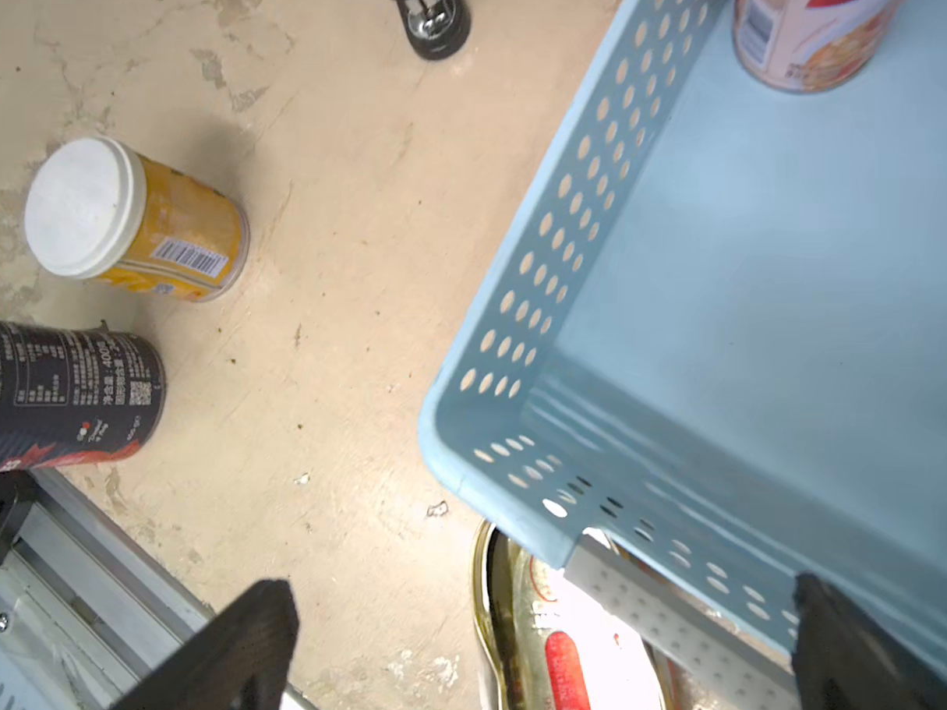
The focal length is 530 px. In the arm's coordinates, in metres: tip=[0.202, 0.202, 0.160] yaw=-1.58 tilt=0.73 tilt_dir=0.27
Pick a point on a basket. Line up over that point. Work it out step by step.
Basket: at (906, 355)
Going straight down, the gripper lands at: (597, 551)
Offset right in the picture ≈ 0.119 m
Offset up in the picture ≈ 0.065 m
Picture right, in the arm's axes = (cos(yaw), sin(yaw)) = (cos(-1.58), sin(-1.58)) = (-0.009, -1.000)
Picture up, in the arm's axes = (-sin(yaw), cos(yaw)) = (1.000, -0.009)
Move = offset right · picture right + offset up · picture up = 0.119 · (-0.009, -1.000) + 0.065 · (1.000, -0.009) = (0.064, -0.120) m
Target = tip + move = (0.202, 0.202) + (0.064, -0.120) = (0.266, 0.082) m
Distance to move = √(0.064² + (-0.120)²) = 0.136 m
Lined up already (within 0.02 m)? 0.136 ≥ 0.02, so no
